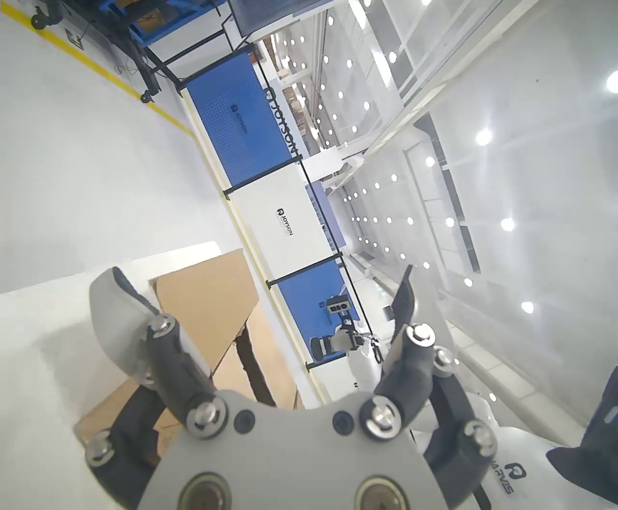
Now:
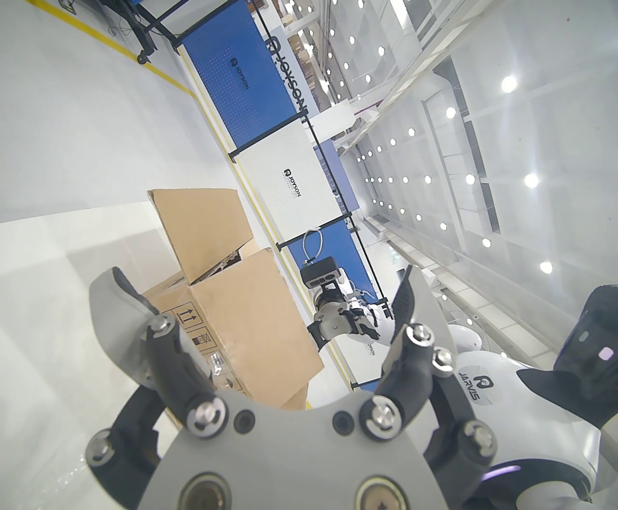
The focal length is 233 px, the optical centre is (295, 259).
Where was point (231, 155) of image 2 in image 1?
[225, 193]
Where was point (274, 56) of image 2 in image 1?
[271, 103]
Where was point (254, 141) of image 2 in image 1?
[249, 181]
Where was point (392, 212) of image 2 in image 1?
[377, 250]
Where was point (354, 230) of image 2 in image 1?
[343, 265]
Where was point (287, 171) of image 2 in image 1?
[280, 210]
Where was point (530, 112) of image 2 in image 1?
[504, 163]
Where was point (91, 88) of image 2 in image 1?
[91, 122]
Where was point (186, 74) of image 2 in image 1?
[187, 115]
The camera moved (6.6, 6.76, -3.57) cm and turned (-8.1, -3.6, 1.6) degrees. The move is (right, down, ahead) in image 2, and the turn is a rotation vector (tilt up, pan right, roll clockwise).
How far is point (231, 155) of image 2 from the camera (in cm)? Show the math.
In image 1: (225, 193)
Lens distortion: small
Without the rotation = (225, 193) rotated by (8.1, 3.6, -1.6) degrees = (235, 159)
Disparity in x = 235 - 231 = 4 px, too small to triangulate
Depth by eye ~ 300.0 cm
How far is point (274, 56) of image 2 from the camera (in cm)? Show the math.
In image 1: (271, 103)
Lens distortion: too large to triangulate
Depth by eye ~ 259.5 cm
